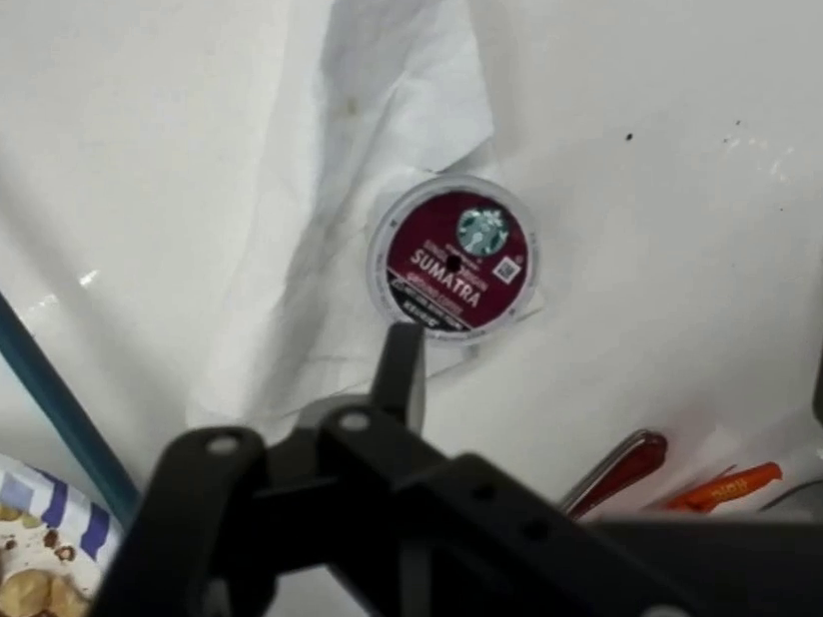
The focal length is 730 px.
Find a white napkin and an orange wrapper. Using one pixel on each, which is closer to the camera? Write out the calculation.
White napkin: pixel (380, 116), depth ≈ 21.6 cm
Orange wrapper: pixel (730, 487), depth ≈ 27.1 cm
Compare the depths: 21.6 < 27.1
Answer: white napkin
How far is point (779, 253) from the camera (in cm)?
28.2
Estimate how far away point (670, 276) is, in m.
0.272
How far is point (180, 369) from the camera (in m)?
0.237
